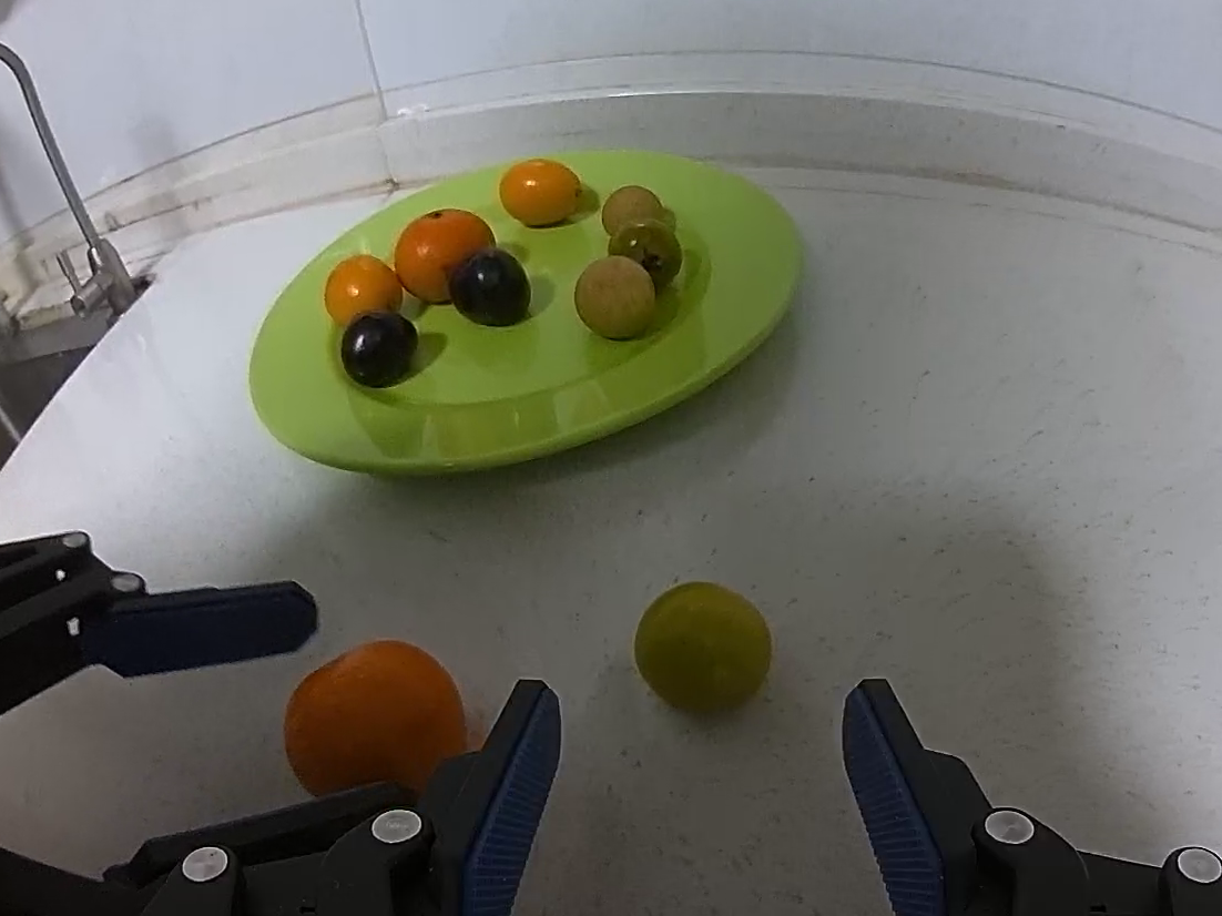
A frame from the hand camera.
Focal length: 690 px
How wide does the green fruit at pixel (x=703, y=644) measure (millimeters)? About 30 mm, judging by the image.
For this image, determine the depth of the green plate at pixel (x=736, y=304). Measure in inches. Approximately 8.7 in.
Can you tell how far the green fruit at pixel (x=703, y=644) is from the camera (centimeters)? 13.8 cm.
